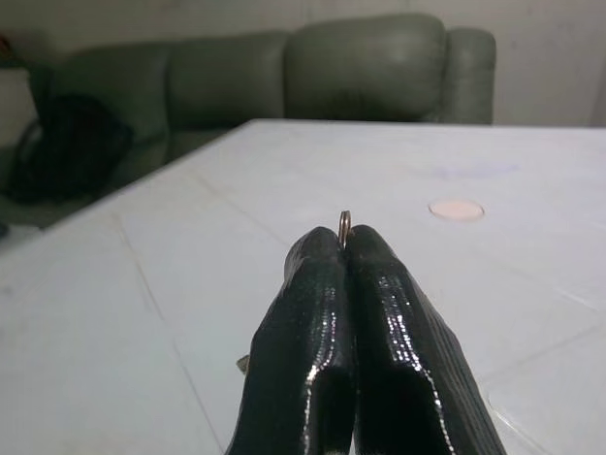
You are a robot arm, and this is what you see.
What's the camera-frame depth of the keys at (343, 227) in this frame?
roughly 4.1 inches
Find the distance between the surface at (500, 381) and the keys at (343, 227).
roughly 5.7 inches
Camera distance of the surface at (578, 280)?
roughly 10.3 inches
